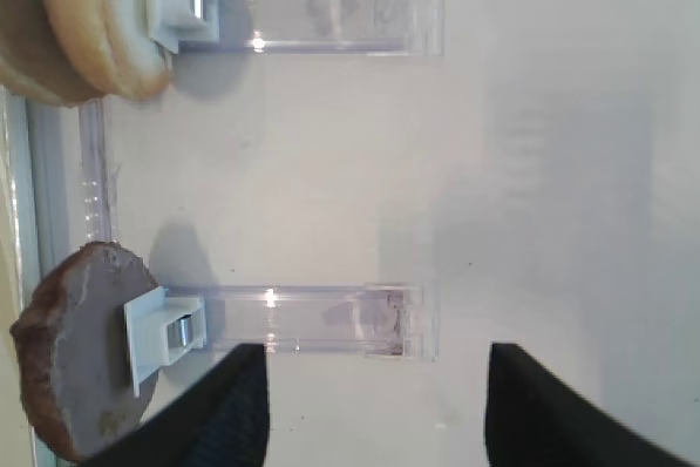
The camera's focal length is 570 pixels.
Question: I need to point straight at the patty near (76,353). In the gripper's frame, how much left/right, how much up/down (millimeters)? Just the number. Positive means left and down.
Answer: [+114, +44]

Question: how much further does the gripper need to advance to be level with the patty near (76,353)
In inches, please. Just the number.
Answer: 3.4

